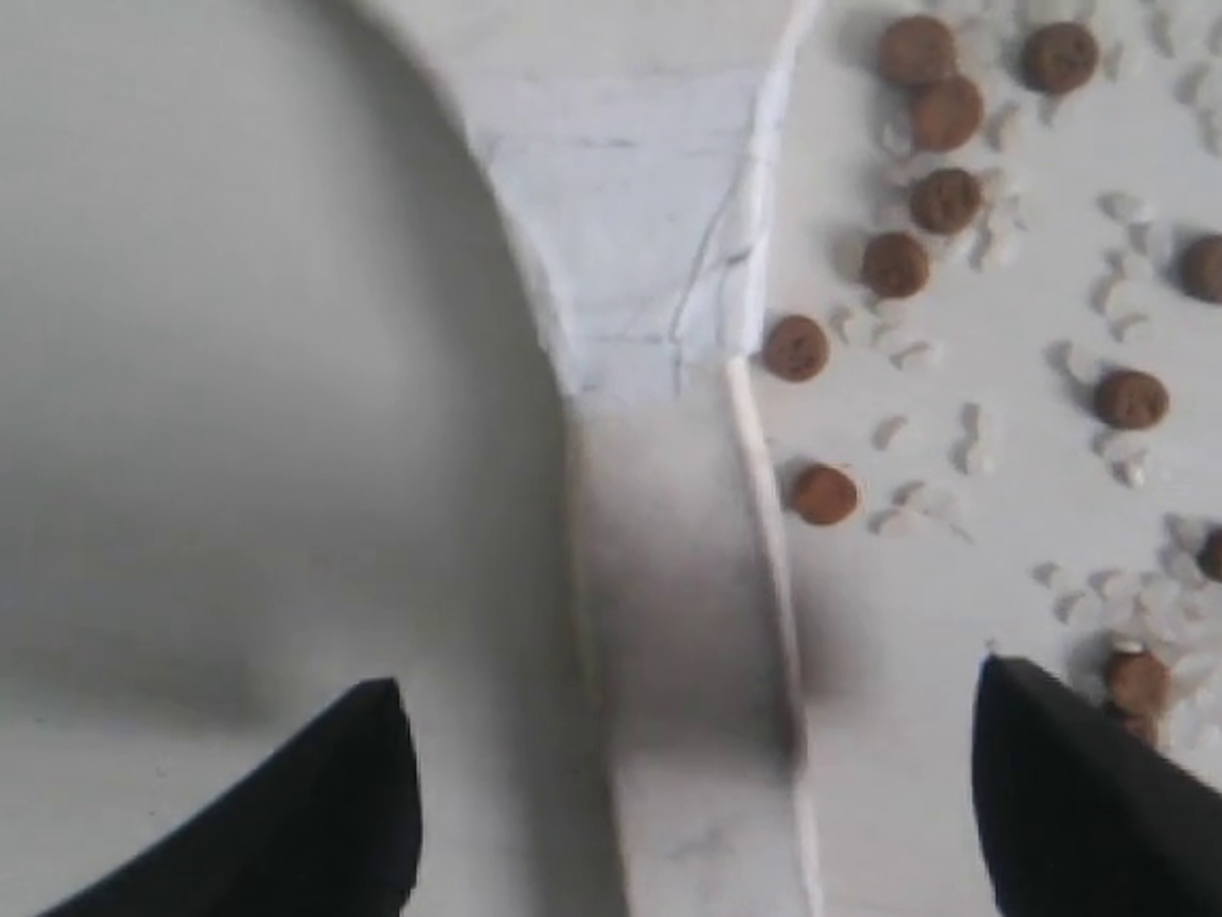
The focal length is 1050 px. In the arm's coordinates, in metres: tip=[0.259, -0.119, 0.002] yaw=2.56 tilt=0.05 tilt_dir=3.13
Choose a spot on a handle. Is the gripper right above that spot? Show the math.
Handle: pixel (682, 578)
Going straight down, the gripper lands at: (692, 727)
Error right in the image ≈ -0.001 m
Error up in the image ≈ 0.018 m
Image right, in the arm's axes = (cos(yaw), sin(yaw)) = (cos(2.56), sin(2.56)) = (-0.836, 0.549)
Image up, in the arm's axes = (-sin(yaw), cos(yaw)) = (-0.549, -0.836)
Move = error right × image right + error up × image up = -0.001 × (-0.836, 0.549) + 0.018 × (-0.549, -0.836) = (-0.009, -0.016) m
Target = tip + move = (0.259, -0.119) + (-0.009, -0.016) = (0.250, -0.135) m
Length of the move = √((-0.009)² + (-0.016)²) = 0.018 m
Lined up (within 0.02 m)? 0.018 < 0.02, so yes
